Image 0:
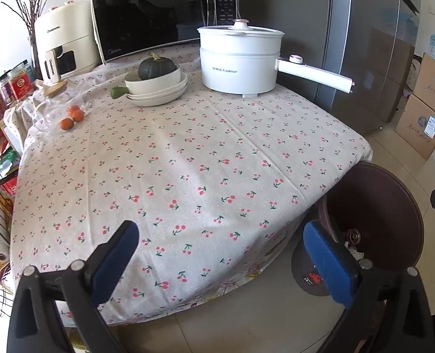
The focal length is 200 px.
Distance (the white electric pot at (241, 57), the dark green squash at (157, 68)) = 20.5 centimeters
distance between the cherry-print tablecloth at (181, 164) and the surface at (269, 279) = 38.5 centimeters
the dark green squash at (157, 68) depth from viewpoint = 42.0 centimeters
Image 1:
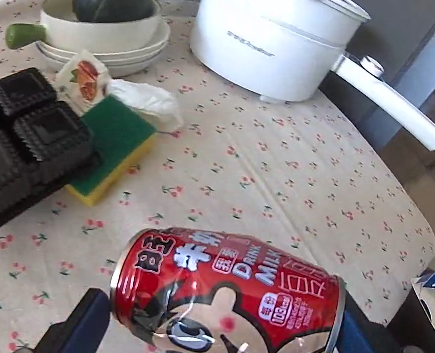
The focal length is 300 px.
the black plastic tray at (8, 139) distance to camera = 16.7 centimeters
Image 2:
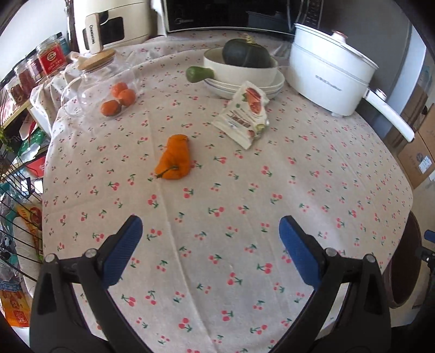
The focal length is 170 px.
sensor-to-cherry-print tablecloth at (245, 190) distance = 20.3 centimeters
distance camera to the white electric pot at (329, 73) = 23.1 centimeters
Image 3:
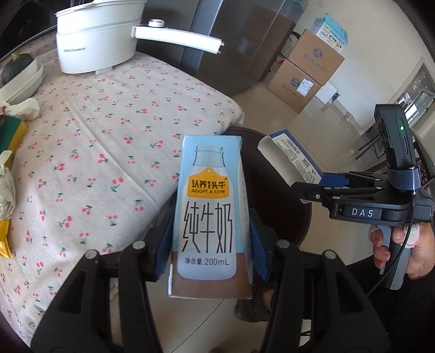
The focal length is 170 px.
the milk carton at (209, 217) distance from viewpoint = 9.9 centimeters
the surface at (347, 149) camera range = 121.5 centimeters
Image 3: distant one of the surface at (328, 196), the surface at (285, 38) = The surface at (285, 38)
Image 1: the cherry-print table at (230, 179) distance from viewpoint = 29.5 centimeters
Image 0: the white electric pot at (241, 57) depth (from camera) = 39.9 centimeters
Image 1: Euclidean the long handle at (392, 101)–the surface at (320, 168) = 16.7 centimeters
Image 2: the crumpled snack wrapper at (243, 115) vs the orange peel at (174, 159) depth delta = 5.6 centimeters
